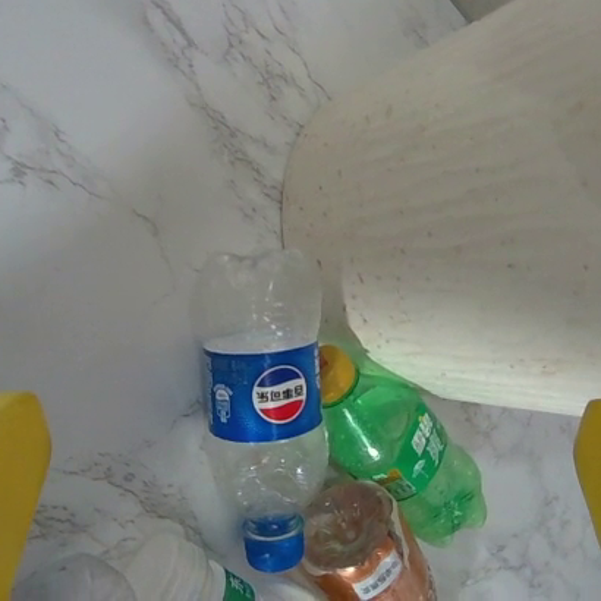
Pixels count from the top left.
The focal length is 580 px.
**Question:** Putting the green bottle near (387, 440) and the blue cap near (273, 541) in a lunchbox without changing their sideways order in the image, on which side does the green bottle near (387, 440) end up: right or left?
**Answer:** Right.

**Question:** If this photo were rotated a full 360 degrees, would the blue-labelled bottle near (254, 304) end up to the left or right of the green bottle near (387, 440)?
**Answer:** Left.

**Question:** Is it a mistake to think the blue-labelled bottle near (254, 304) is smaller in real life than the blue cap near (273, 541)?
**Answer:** Yes.

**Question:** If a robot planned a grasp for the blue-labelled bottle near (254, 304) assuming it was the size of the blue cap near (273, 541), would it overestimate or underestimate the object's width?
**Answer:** Underestimate.

